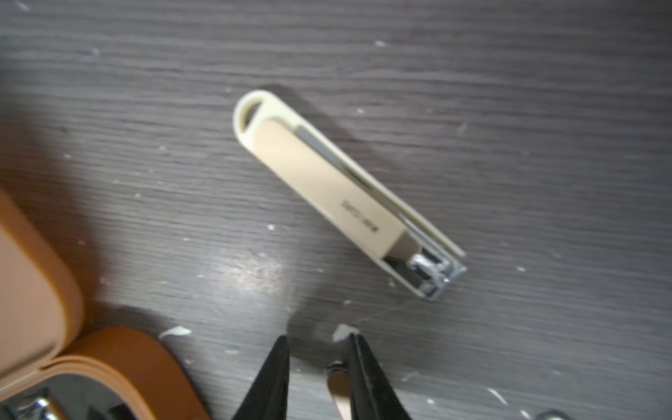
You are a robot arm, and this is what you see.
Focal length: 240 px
how far to strafe and how far to raise or lower to aim at the cream-and-beige metal nail clipper at 345,196
Right 0.5 centimeters and up 5.9 centimeters
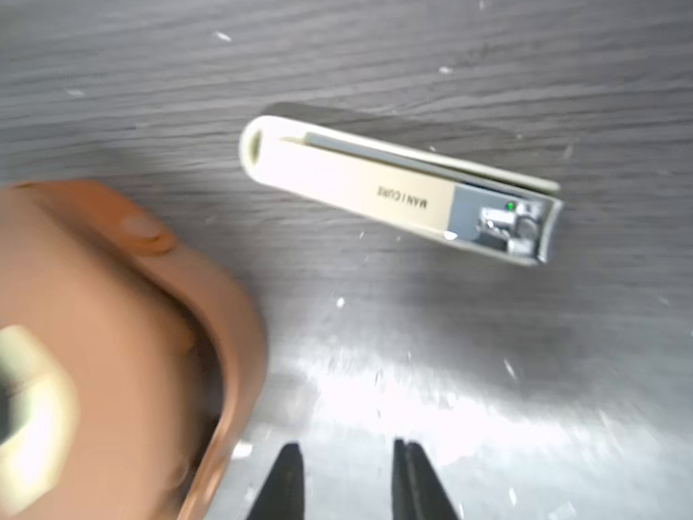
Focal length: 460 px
how far to strafe and how far to raise or lower to aim at the cream clipper at 394,193
Right 0.6 centimeters and up 3.6 centimeters
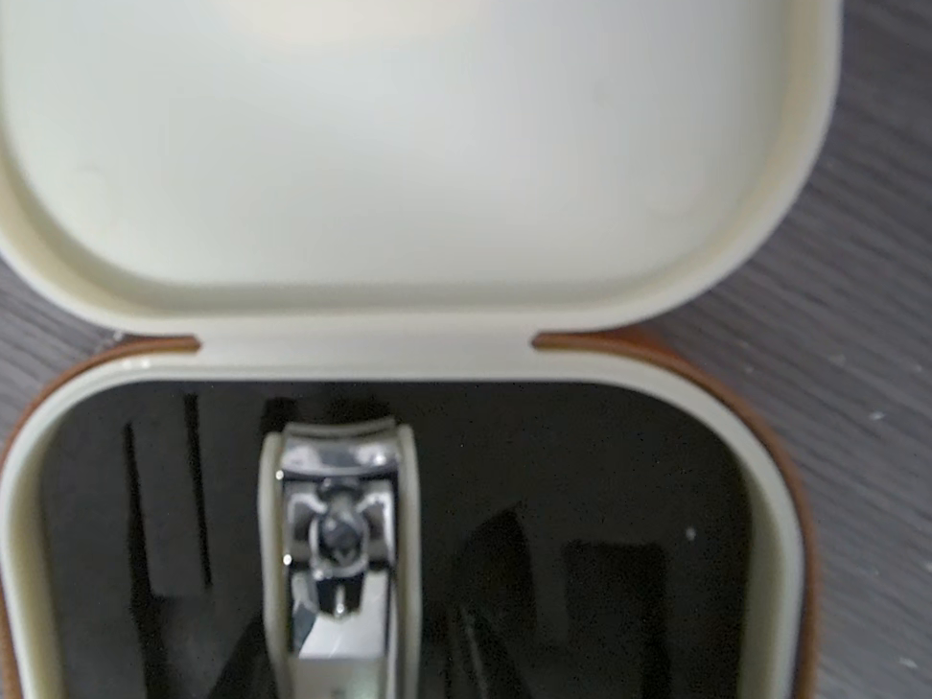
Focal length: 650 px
how far to strafe and how far to raise or lower to aim at the stowed clipper at 340,551
Left 0.7 centimeters and up 2.2 centimeters
